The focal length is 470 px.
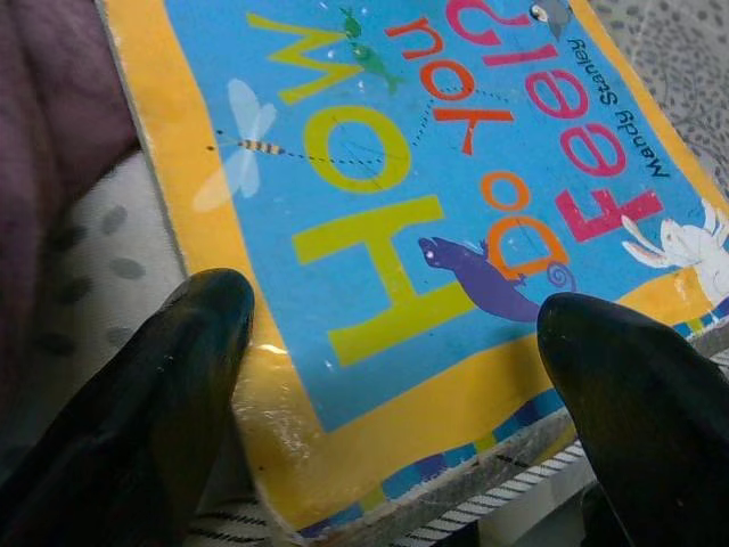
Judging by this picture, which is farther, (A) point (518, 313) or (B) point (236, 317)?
(A) point (518, 313)

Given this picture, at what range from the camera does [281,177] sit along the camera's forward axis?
119 millimetres

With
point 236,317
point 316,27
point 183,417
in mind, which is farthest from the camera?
point 316,27

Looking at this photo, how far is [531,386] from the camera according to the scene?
115 mm

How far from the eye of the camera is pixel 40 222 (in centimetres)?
9.0

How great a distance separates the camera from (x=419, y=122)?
5.52 inches

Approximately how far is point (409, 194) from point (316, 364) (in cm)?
5.4

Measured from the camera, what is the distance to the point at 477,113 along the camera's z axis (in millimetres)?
149

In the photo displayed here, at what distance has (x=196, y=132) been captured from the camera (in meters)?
0.118

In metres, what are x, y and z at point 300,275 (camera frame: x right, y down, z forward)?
(-0.016, 0.000, 0.111)

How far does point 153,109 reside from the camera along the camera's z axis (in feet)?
0.382

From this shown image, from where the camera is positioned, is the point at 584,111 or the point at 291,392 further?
the point at 584,111

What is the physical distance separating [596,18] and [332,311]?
17.5cm

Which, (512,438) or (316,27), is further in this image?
(316,27)

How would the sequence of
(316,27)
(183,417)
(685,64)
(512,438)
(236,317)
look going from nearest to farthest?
(183,417) → (236,317) → (512,438) → (316,27) → (685,64)

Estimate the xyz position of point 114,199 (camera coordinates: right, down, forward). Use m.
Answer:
(-0.062, -0.018, 0.113)

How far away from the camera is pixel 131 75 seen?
0.118m

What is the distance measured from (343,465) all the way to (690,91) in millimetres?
210

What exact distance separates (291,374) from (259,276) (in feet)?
0.079

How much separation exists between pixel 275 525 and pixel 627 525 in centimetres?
6.3

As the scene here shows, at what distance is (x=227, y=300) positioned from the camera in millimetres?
87

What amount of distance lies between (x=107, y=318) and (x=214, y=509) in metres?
0.048

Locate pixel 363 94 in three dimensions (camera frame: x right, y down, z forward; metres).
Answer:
(-0.001, -0.054, 0.138)
